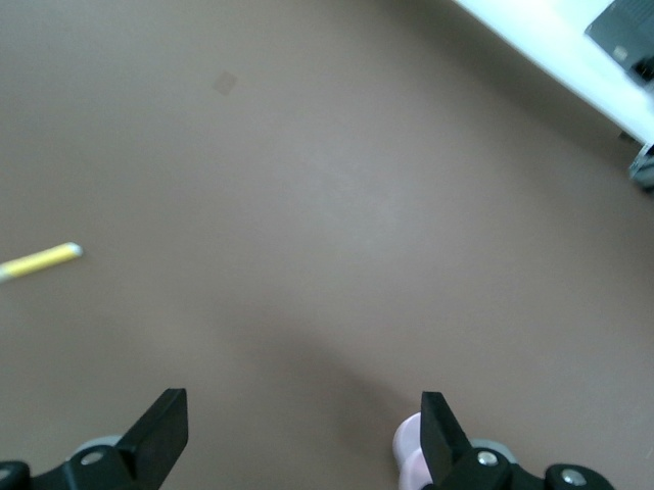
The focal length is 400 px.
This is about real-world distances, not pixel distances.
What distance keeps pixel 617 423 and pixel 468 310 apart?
0.23 m

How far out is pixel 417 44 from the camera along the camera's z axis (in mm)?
523

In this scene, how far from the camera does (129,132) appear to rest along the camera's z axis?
1.763ft

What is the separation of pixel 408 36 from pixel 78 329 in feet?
1.94

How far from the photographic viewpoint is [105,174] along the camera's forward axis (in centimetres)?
53.6

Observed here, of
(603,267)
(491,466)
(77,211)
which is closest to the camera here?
(491,466)

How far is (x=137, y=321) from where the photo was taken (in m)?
0.53

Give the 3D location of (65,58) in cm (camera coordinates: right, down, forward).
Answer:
(-36.7, -26.5, 54.5)

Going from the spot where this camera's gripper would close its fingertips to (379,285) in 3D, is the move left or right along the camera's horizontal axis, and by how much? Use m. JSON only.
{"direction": "right", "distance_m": 0.074}

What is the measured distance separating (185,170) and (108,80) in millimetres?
170

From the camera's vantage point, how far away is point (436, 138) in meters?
0.52

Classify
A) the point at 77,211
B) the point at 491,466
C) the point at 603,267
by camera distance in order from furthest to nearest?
1. the point at 77,211
2. the point at 603,267
3. the point at 491,466

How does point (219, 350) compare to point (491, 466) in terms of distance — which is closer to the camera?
point (491, 466)

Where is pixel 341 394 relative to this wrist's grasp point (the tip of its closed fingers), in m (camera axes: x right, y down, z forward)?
(0.025, 0.126, 0.347)

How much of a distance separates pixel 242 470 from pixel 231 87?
50.9 cm

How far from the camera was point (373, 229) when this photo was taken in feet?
1.70

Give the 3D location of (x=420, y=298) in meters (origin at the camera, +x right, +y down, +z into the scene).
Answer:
(0.116, 0.063, 0.511)

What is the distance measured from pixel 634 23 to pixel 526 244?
28.7cm

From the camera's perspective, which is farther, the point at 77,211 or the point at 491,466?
the point at 77,211

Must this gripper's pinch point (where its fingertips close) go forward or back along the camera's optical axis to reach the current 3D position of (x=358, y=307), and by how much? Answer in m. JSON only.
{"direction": "forward", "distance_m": 0.350}

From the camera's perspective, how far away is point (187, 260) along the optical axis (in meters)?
0.53

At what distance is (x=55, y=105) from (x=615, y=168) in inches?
29.69

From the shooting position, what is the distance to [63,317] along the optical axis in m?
0.53

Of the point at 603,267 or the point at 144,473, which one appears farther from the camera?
the point at 603,267

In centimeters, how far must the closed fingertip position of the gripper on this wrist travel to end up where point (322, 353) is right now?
35.7

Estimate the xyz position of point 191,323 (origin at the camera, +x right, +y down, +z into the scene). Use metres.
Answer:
(-0.183, 0.098, 0.523)

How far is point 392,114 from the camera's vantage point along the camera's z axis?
522mm
